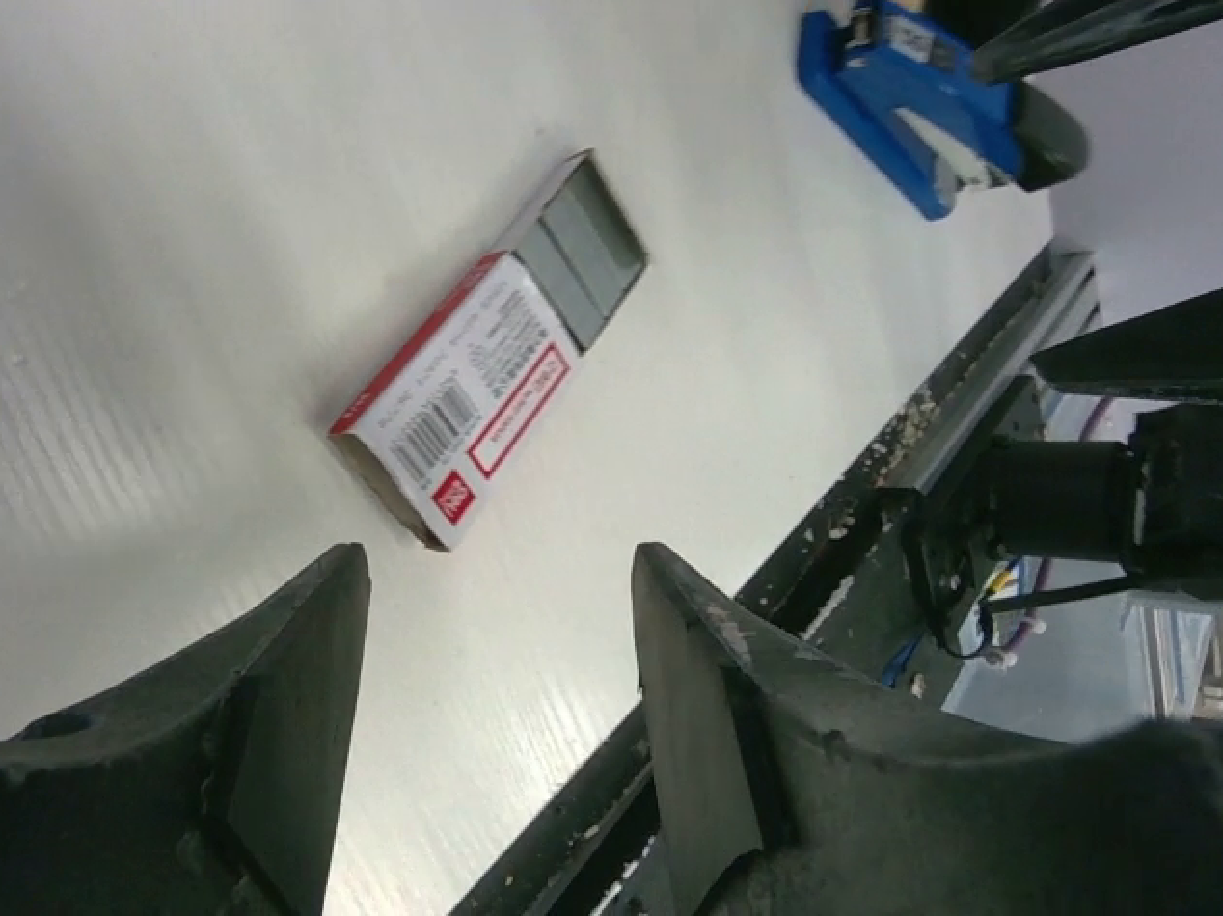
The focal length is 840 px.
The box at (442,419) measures 39 mm across.
